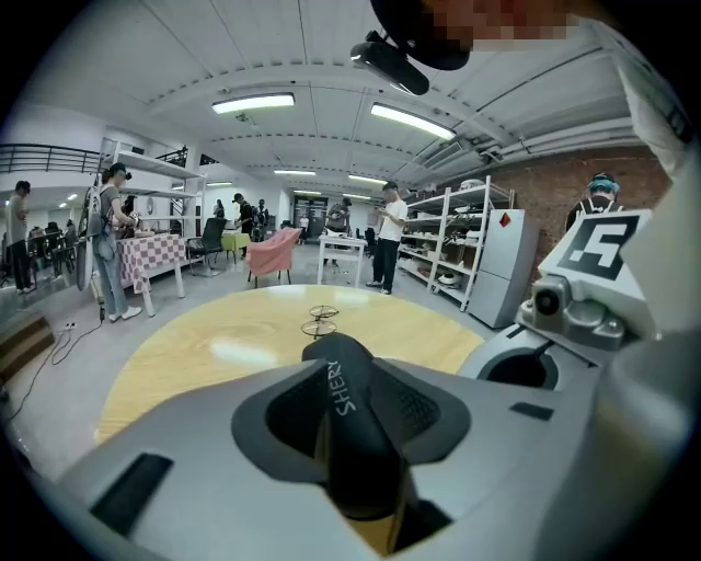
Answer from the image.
Tell me the distance from the viewpoint to pixel (402, 327). Reply in plain English.
Estimated at 0.32 m.
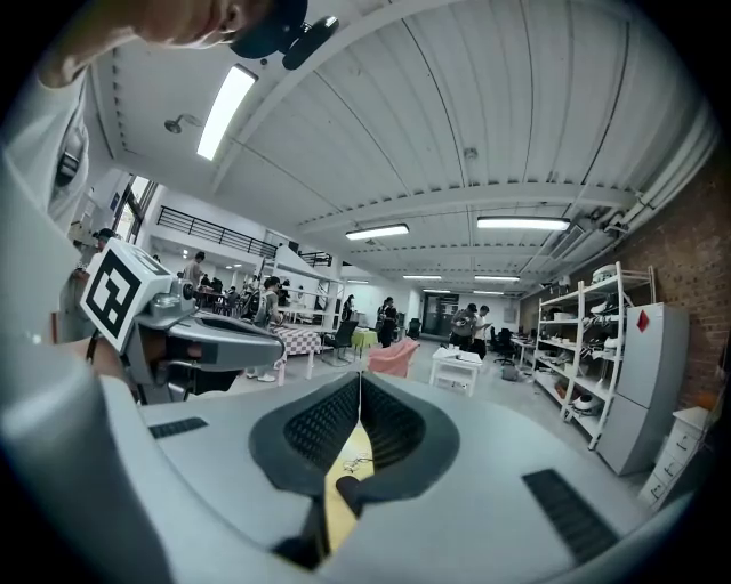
Tell me the distance from the viewpoint to pixel (388, 199). Reply in plain English.
Estimated at 2.40 m.
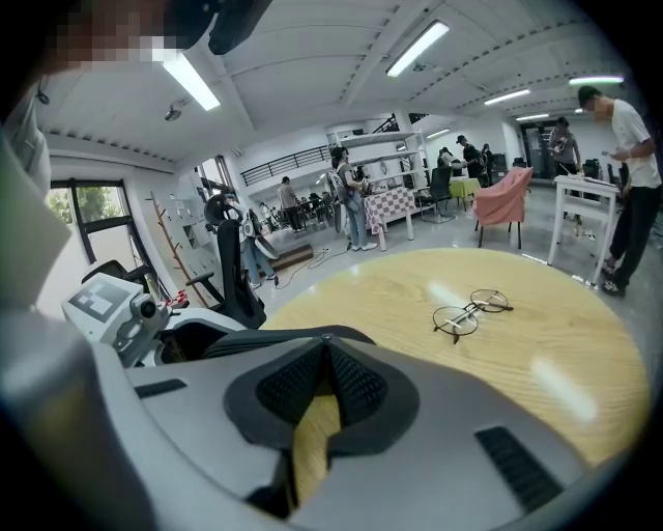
Tell me the distance from the viewpoint to pixel (308, 120). Reply in plain English.
Estimated at 2.77 m.
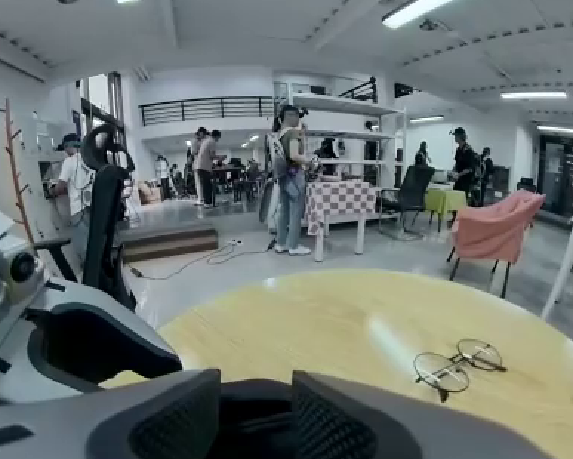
Tell me the distance from the viewpoint to pixel (375, 313). Reply in plain English.
Estimated at 0.28 m.
